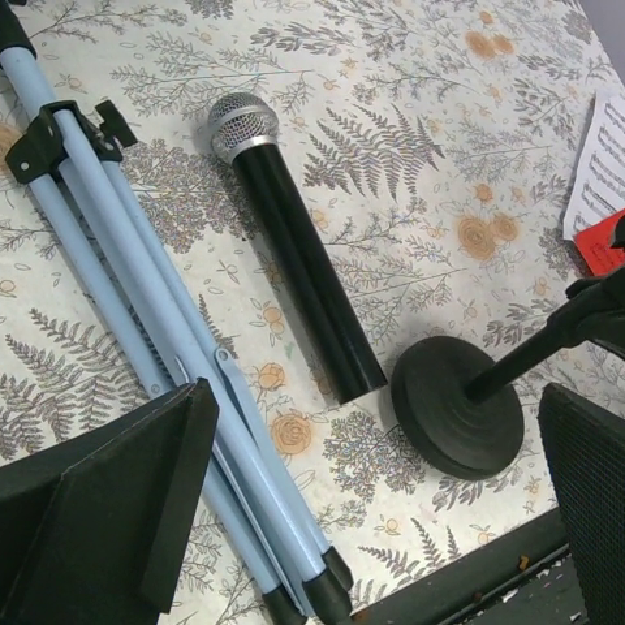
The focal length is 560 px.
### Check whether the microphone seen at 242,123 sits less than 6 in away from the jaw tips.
No.

